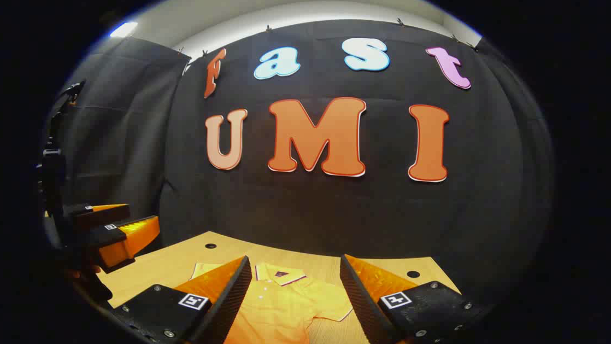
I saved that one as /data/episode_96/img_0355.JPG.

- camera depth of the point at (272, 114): 65.8 cm
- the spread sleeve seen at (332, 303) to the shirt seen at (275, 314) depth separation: 5.7 cm
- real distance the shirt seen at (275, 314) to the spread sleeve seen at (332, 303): 15.7 cm
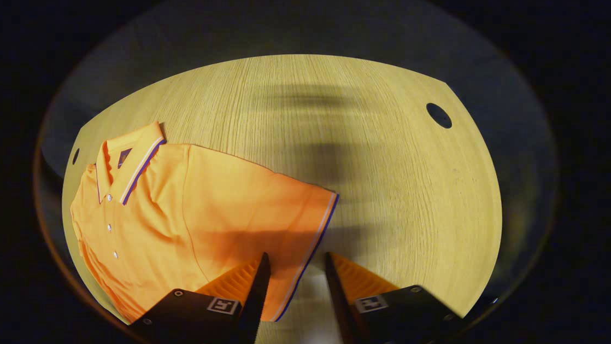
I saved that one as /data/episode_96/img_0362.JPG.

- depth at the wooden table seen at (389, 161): 17.5 cm
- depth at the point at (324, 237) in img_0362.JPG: 14.3 cm
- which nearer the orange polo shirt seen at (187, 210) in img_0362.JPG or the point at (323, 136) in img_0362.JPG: The orange polo shirt seen at (187, 210) in img_0362.JPG
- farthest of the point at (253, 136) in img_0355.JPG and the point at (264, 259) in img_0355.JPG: The point at (253, 136) in img_0355.JPG
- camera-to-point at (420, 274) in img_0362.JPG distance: 13.3 cm
